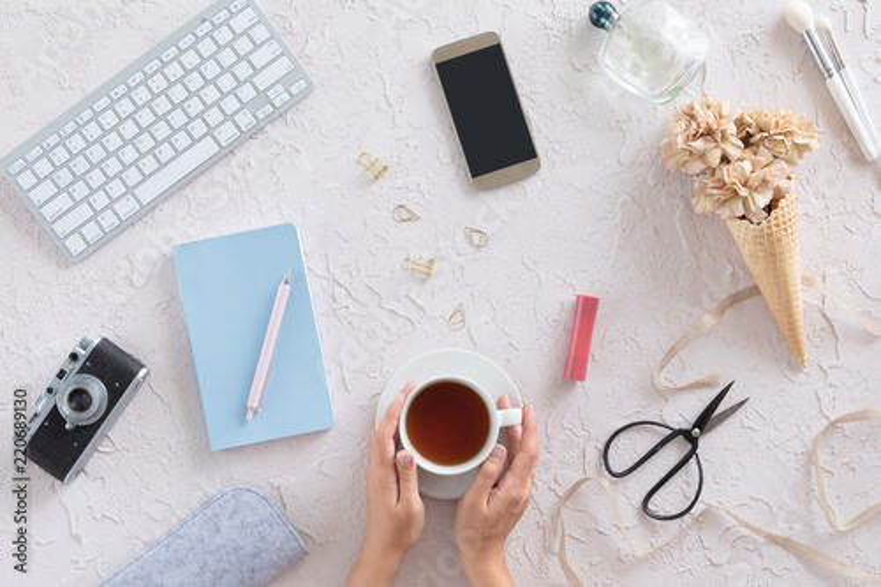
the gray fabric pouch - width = 8.2cm
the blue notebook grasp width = 11.7cm
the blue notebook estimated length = 19.4cm
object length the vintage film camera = 13.1cm
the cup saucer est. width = 13.9cm
